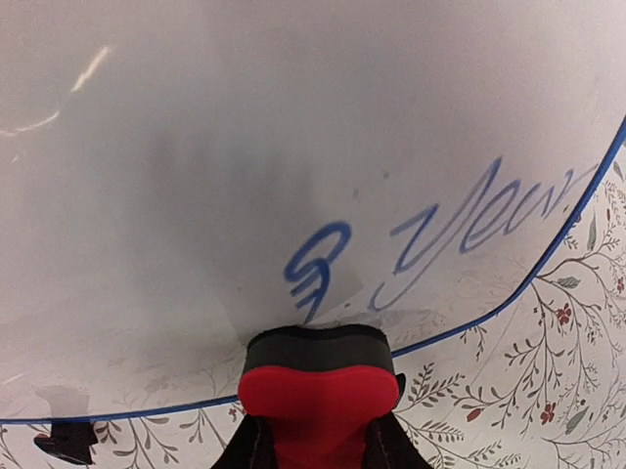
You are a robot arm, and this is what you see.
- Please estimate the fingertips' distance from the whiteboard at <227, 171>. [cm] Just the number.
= 7.7
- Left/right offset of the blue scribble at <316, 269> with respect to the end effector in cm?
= left 0.1
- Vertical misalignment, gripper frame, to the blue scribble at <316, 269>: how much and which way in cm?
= up 5.0
